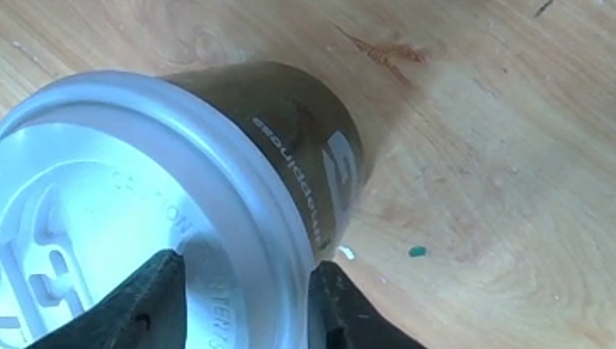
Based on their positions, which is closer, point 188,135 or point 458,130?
point 188,135

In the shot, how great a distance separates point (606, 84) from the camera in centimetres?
21.1

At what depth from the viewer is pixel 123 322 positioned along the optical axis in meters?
0.10

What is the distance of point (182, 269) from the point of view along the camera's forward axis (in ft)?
0.48

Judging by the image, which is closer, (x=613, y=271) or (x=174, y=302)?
(x=174, y=302)

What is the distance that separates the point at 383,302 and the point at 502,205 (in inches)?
2.19

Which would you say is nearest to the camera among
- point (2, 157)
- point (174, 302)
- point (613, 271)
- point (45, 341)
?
point (45, 341)

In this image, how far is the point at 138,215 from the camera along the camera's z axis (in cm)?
14.9

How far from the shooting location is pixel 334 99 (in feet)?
0.78

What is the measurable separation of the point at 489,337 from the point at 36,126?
0.17 metres

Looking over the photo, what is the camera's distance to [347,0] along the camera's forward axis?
9.02 inches

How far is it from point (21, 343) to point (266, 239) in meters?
0.07

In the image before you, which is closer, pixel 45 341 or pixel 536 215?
pixel 45 341

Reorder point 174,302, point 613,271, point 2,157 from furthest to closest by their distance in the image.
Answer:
point 613,271 → point 2,157 → point 174,302

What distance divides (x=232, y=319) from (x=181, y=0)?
13.9cm

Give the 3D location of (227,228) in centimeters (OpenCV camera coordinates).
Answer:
(-1.6, 1.1, 14.2)

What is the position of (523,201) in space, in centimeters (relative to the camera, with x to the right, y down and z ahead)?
(6.7, 0.8, 23.0)

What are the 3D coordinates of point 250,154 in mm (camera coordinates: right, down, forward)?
(-12, -4, 147)

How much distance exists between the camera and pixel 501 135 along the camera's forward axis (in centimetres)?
22.6

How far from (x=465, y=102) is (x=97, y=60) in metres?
0.13

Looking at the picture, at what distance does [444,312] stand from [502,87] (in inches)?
3.14

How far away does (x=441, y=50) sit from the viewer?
22.4cm

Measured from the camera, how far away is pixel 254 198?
14.5cm
